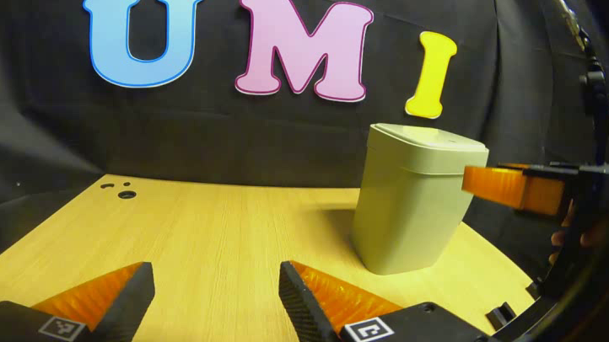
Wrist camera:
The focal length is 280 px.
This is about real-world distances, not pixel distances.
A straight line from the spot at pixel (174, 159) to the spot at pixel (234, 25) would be 46 cm long.
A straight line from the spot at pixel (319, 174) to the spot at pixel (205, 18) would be 58 cm long.
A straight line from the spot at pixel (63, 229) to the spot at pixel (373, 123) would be 86 cm long.
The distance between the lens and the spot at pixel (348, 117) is 75 cm.
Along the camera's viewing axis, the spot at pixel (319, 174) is 82 cm out.
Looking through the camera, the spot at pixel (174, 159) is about 70 cm away.
